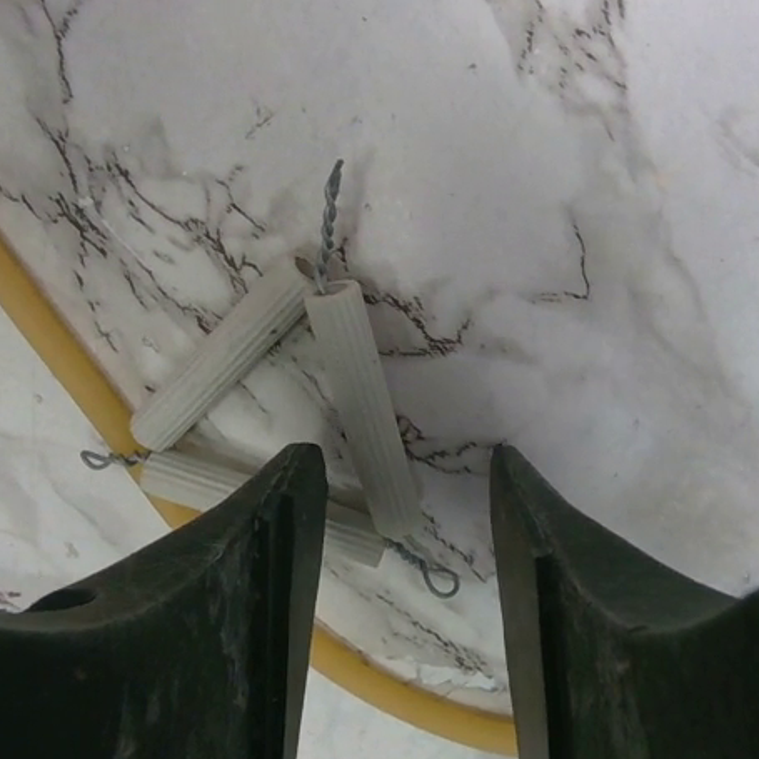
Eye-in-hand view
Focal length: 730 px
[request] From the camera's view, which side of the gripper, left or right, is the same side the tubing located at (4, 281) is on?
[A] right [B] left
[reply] [B]
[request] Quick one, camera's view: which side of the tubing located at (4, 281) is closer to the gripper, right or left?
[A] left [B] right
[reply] [B]
